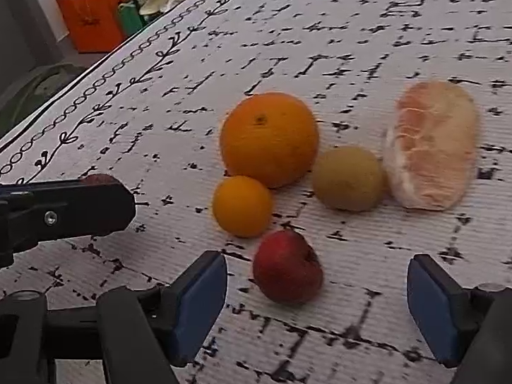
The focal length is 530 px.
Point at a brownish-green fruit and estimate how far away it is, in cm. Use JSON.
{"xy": [348, 177], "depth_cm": 19.8}
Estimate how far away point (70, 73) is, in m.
2.360
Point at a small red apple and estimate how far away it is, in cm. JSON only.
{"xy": [287, 265], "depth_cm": 16.9}
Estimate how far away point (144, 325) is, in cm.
7.9
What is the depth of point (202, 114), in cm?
28.7
